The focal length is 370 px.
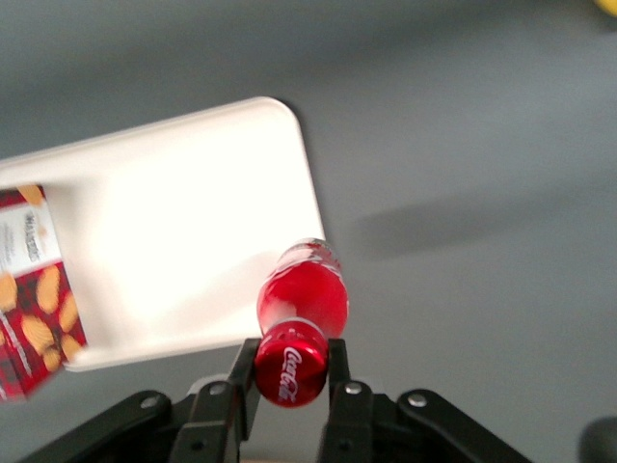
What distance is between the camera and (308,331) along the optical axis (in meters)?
0.137

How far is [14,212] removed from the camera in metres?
0.382

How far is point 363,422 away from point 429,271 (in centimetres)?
35.4

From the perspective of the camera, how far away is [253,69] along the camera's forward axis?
37.8cm

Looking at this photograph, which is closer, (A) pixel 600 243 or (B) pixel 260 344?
(B) pixel 260 344

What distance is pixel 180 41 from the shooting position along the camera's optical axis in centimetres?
37.4

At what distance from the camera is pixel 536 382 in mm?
453

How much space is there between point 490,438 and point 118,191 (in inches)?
16.94

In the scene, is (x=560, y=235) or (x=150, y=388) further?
(x=150, y=388)

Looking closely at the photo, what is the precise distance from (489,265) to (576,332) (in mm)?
139

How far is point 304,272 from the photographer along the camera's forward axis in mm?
194

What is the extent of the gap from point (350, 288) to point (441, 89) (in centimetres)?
23.6

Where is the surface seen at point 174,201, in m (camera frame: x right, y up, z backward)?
(-0.156, 0.035, -0.415)

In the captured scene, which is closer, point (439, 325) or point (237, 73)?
point (237, 73)

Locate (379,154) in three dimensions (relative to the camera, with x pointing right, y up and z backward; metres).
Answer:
(0.070, 0.082, -0.394)

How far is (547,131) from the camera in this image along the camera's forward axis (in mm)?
381

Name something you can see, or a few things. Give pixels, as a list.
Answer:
- coke bottle (300, 318)

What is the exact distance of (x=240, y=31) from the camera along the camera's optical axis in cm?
36.9
